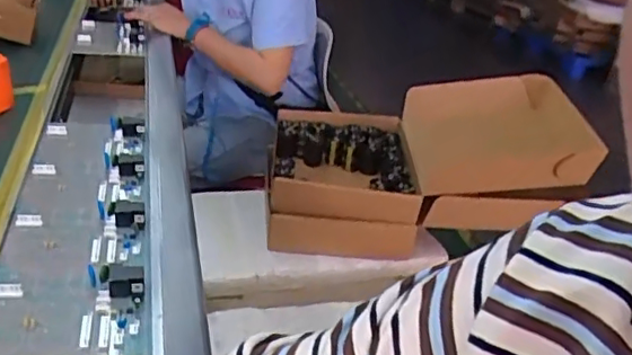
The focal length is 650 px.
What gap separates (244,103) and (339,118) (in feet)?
0.792

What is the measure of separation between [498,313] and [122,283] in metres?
0.406

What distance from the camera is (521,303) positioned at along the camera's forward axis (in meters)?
0.242

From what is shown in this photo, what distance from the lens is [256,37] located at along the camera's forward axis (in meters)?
1.374

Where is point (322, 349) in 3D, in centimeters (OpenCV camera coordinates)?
(0.2, 7.6, 29.0)

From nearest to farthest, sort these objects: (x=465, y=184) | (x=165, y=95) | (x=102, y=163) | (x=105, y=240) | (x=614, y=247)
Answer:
1. (x=614, y=247)
2. (x=105, y=240)
3. (x=102, y=163)
4. (x=465, y=184)
5. (x=165, y=95)

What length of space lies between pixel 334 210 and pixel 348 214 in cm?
2.4

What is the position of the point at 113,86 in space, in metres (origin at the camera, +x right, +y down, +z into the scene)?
(-0.408, -0.185, 1.276)

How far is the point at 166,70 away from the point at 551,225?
120.4cm

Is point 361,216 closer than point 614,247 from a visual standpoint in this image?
No

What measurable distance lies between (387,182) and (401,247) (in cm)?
11.1

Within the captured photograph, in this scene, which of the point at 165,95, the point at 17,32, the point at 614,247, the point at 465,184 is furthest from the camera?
the point at 165,95

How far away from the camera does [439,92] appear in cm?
130.2

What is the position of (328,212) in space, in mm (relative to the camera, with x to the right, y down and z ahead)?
(19, 57, 1077)

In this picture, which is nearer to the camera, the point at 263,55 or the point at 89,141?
the point at 89,141

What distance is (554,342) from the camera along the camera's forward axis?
23.4cm

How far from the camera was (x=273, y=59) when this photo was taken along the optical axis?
1.328m

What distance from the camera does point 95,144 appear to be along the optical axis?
0.819m

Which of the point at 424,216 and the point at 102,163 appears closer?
the point at 102,163

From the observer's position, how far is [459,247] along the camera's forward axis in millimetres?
1138

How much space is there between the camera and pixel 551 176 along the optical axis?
1.058m

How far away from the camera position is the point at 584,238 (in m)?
0.249

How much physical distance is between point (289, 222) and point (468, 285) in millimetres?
808
